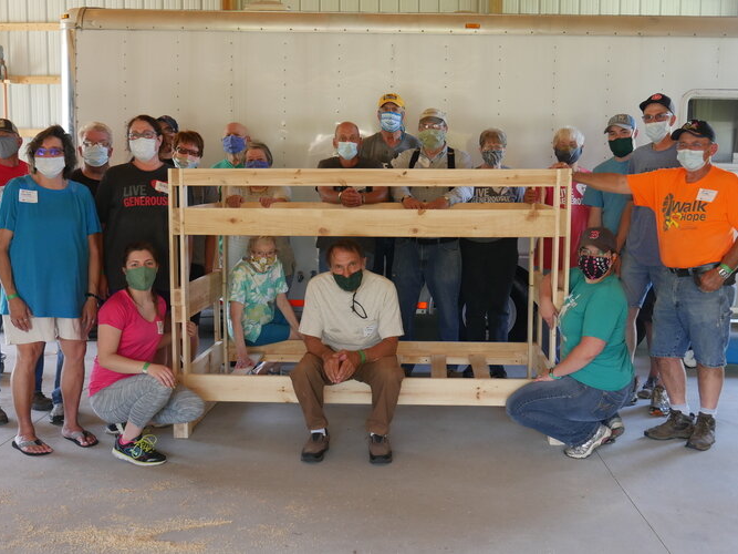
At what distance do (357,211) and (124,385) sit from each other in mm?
1662

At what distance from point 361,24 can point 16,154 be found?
2883mm

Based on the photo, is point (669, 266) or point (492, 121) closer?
point (669, 266)

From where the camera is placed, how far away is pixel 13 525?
3290mm

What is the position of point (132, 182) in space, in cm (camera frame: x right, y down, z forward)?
(-145, -58, 443)

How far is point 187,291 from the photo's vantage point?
4.42 meters

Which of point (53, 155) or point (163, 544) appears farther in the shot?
point (53, 155)

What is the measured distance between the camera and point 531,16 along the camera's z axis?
607cm

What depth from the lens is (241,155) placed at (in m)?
5.81

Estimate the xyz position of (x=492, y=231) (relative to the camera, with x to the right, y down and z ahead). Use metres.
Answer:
(0.72, -0.27, 4.21)

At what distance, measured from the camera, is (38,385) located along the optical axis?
5.28 metres

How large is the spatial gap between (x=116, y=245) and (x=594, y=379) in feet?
9.58

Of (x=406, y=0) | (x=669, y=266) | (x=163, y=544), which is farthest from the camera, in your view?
(x=406, y=0)

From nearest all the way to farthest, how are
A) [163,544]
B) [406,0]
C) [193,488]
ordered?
[163,544]
[193,488]
[406,0]

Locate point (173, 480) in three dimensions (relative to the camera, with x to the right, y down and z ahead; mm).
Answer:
(-1035, 1073, 3816)

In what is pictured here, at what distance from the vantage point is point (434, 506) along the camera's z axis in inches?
138

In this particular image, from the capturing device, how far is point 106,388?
4118mm

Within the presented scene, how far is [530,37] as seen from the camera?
19.7 ft

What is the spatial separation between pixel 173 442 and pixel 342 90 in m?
3.23

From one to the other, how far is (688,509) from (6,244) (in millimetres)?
3881

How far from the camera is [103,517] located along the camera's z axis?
337 centimetres

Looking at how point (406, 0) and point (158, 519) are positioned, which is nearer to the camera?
point (158, 519)

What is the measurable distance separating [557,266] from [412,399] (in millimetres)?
1176
